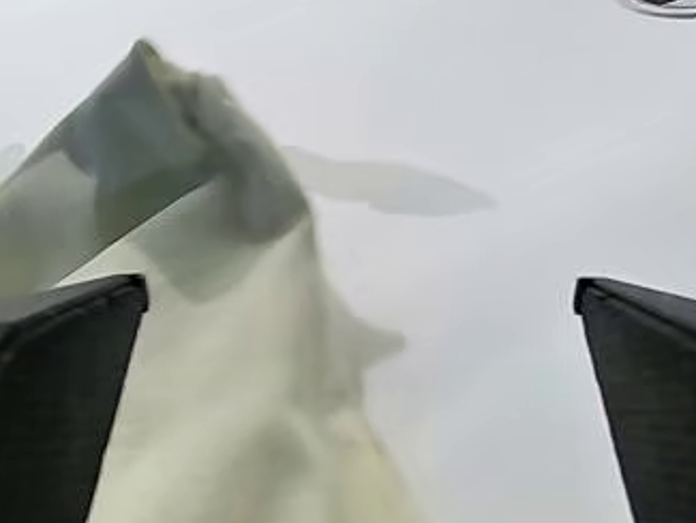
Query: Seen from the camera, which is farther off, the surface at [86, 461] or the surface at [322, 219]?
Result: The surface at [322, 219].
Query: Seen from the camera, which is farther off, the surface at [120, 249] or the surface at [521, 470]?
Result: The surface at [120, 249].
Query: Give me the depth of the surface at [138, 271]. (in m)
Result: 0.223 m.
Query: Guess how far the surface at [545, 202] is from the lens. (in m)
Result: 0.224 m.
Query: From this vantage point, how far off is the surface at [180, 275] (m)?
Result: 0.220 m.
